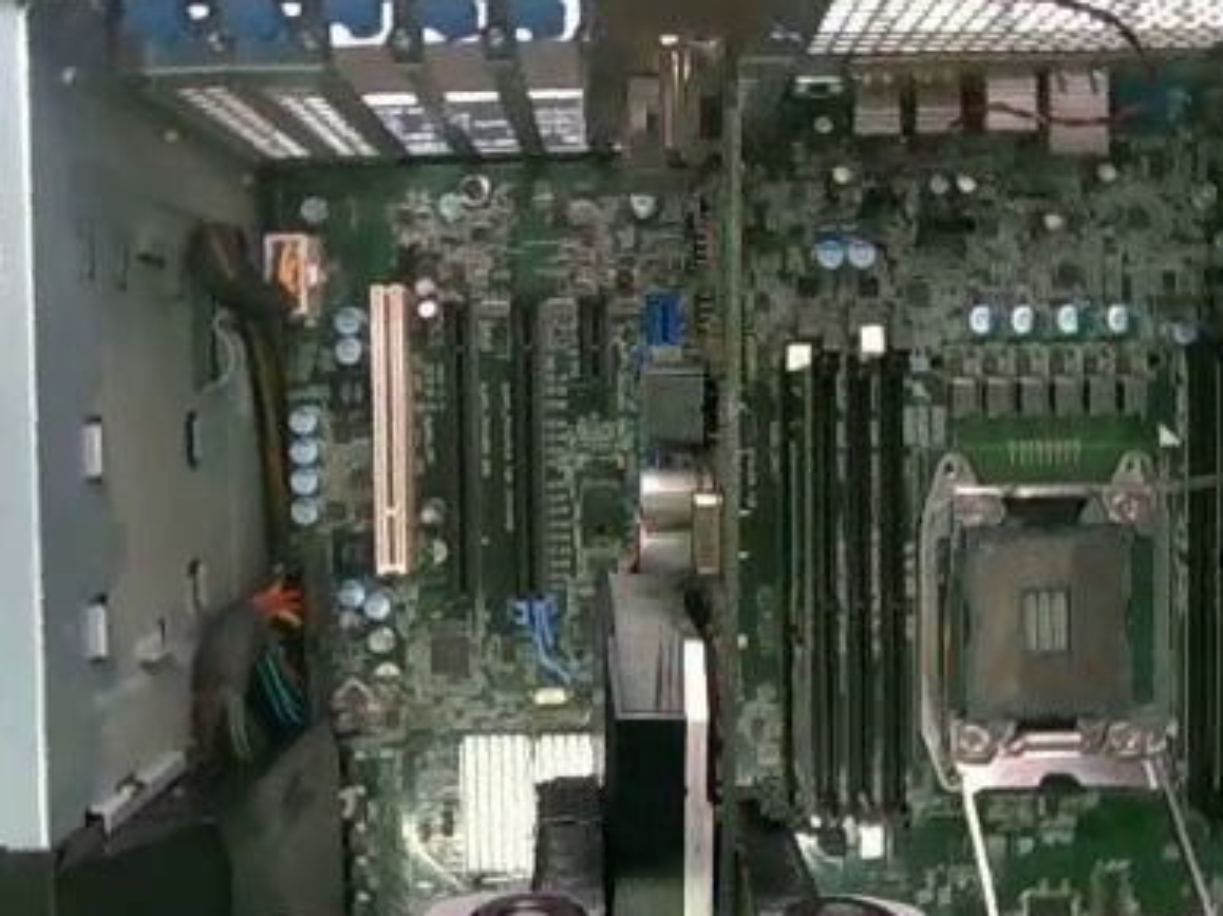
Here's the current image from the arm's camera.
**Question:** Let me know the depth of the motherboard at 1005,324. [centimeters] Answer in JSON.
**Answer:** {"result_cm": 37.8}

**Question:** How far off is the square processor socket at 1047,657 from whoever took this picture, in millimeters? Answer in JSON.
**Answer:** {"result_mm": 380}

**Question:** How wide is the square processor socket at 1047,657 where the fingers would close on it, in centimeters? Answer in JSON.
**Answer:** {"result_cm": 5.0}

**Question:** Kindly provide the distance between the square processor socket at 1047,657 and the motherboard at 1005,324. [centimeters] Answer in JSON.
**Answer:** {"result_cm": 10.2}

